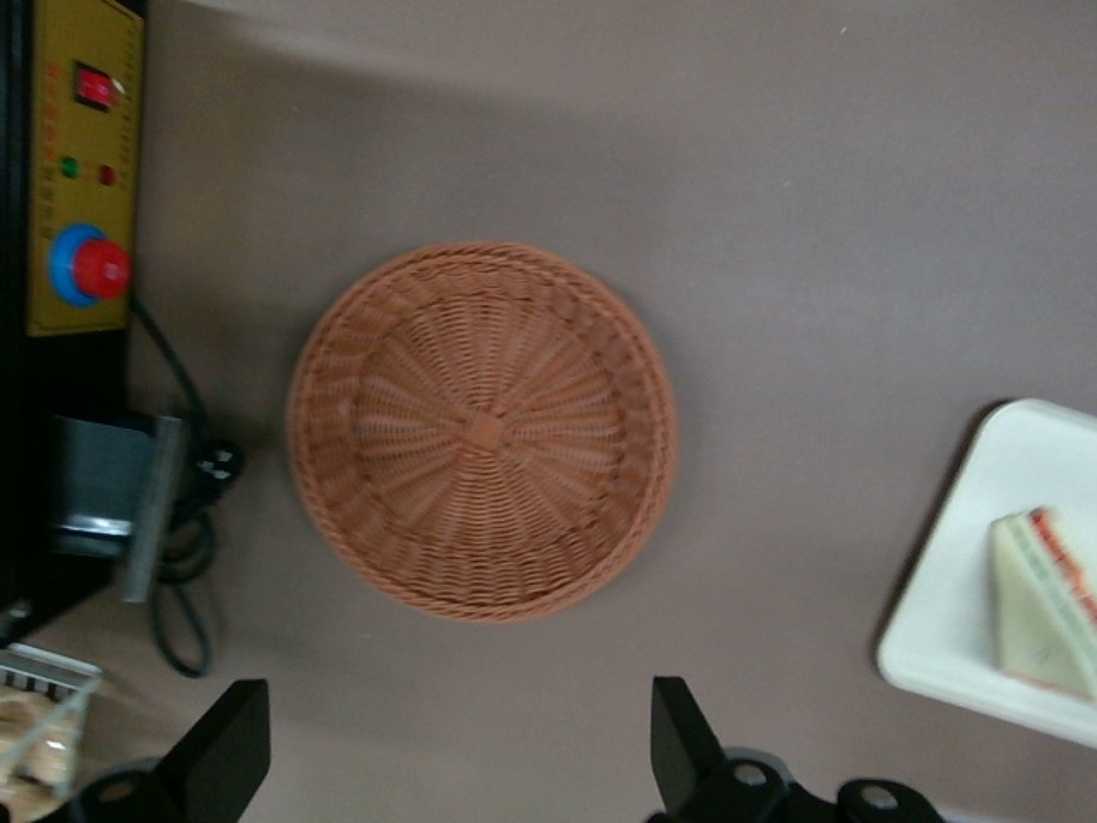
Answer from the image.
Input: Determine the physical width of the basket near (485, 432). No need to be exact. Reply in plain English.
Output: 29 centimetres, roughly.
